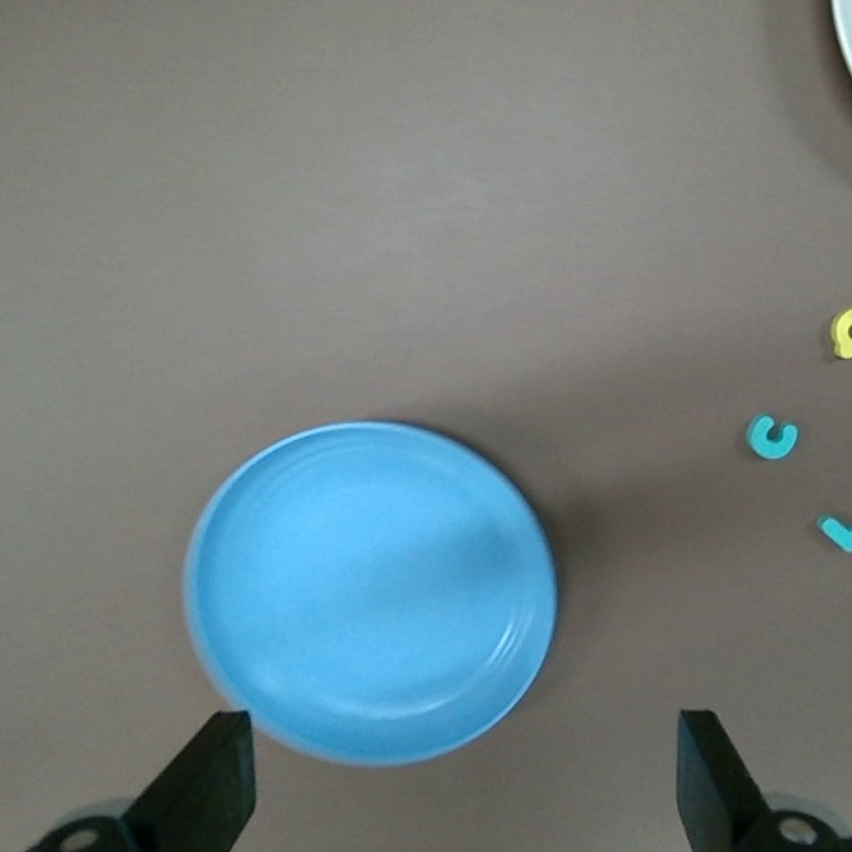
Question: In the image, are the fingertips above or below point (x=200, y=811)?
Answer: above

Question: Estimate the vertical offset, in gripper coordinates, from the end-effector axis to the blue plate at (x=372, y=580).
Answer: 0.031 m down

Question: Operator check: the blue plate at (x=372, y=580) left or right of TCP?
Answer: left

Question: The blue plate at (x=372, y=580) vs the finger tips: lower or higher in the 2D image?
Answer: higher

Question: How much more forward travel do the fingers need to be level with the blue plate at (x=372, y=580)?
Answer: about 0.242 m

